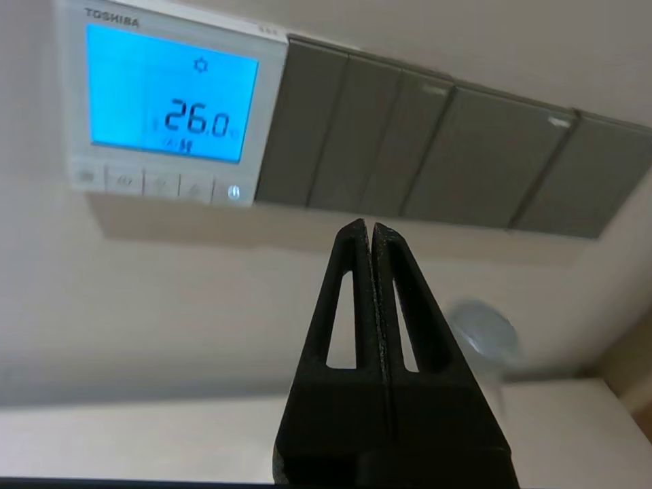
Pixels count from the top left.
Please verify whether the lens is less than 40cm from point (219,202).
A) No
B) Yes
B
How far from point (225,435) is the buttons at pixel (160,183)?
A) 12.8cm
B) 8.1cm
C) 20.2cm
C
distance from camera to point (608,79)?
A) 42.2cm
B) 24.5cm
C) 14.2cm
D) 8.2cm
B
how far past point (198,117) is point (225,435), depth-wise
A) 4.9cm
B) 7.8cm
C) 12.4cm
C
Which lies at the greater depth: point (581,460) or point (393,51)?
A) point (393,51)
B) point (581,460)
B
